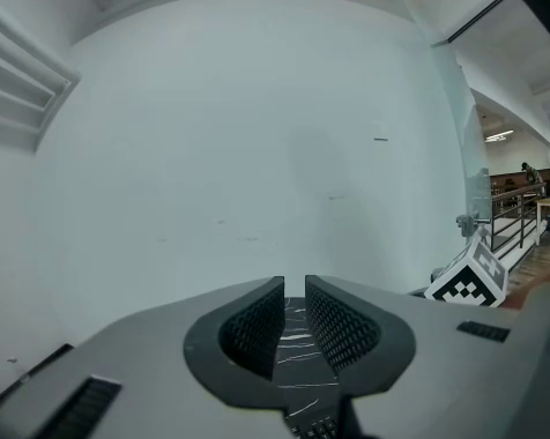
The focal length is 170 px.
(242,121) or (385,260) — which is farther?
(385,260)

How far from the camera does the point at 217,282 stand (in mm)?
758

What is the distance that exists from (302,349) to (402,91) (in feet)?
4.134

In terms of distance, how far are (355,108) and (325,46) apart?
0.382m

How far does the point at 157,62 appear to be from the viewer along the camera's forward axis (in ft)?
1.930

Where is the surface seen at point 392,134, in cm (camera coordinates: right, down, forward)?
(58.3, -41.3, 68.8)

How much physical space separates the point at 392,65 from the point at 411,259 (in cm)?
111.4

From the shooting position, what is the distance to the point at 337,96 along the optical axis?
656 millimetres

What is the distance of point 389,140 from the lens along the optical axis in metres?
0.692

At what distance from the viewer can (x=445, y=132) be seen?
68.8 cm

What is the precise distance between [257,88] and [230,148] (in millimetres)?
302

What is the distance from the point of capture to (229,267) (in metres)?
0.752

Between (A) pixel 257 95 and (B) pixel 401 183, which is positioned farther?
(B) pixel 401 183

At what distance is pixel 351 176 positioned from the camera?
2.345 ft

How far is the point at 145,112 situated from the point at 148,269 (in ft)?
2.409

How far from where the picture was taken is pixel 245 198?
714 mm

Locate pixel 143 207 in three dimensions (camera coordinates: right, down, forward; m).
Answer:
(-0.592, -0.038, 0.701)

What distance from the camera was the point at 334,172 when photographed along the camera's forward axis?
2.332ft

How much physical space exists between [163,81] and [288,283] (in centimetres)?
112.0

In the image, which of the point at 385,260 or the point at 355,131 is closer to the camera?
the point at 355,131

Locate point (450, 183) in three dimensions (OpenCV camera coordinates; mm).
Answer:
(1045, -183, 736)
